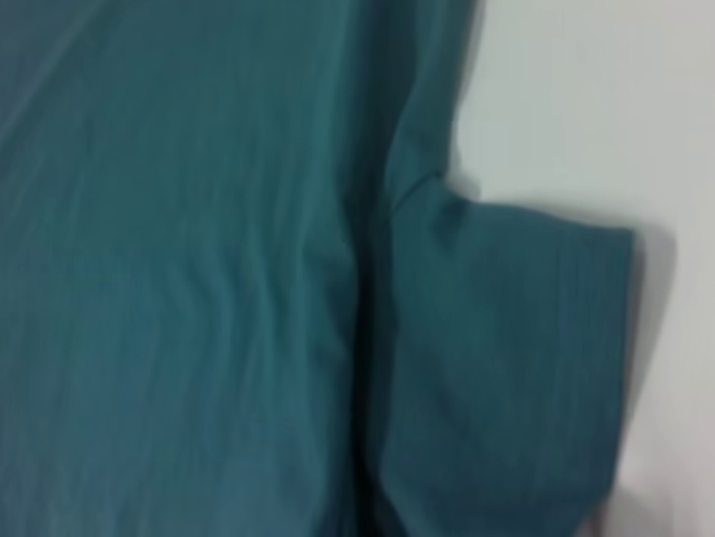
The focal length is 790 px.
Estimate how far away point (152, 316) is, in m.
0.35
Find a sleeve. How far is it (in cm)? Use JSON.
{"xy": [490, 341], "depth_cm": 24.9}
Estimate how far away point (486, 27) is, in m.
0.29
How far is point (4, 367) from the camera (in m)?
0.42
